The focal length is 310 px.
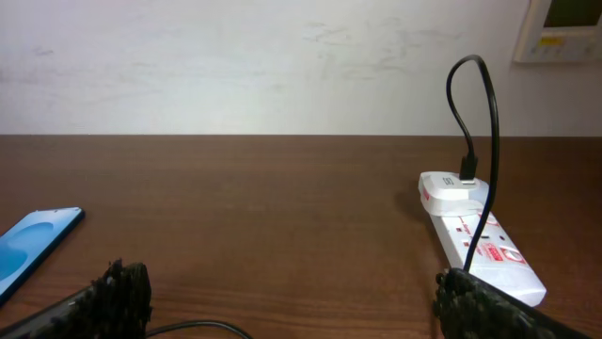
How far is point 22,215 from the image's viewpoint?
16.35 inches

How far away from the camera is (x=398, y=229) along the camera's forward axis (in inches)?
14.62

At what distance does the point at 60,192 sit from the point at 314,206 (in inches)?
15.36

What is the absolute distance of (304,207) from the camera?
415 millimetres

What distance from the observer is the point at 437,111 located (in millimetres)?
583

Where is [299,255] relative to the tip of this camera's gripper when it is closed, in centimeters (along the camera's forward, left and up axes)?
(24.3, -0.2, -6.1)

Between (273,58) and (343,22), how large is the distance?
138mm

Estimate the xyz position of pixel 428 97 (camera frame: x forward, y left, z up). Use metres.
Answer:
(0.570, -0.244, 0.133)

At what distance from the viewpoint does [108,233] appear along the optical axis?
0.379 metres

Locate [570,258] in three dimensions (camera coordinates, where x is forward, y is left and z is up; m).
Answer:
(0.321, -0.289, -0.096)

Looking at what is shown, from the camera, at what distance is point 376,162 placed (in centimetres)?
52.2

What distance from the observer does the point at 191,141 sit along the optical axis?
62.0 cm

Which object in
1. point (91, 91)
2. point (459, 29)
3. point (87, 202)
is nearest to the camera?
point (87, 202)

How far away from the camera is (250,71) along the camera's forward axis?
57.2cm

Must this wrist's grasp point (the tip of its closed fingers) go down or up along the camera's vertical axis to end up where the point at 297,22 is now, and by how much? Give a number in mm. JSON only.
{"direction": "up", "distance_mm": 286}

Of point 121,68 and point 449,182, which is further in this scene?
point 121,68

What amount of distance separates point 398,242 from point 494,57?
39.8 centimetres

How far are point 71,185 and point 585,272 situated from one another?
68.0 cm

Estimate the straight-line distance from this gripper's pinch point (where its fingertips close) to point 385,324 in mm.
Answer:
210

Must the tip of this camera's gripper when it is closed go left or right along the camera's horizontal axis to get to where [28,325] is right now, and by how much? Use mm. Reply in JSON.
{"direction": "left", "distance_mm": 51}

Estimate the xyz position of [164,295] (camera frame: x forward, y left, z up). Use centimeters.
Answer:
(29.6, 13.1, -12.4)

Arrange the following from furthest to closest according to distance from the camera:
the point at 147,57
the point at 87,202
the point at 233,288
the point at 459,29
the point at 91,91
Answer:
the point at 91,91 > the point at 147,57 > the point at 459,29 > the point at 87,202 > the point at 233,288

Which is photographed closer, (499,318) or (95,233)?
(499,318)

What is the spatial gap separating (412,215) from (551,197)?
0.677ft

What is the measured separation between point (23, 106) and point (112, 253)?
53.5cm

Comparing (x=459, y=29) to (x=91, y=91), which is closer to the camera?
(x=459, y=29)

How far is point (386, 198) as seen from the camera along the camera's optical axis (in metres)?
0.428
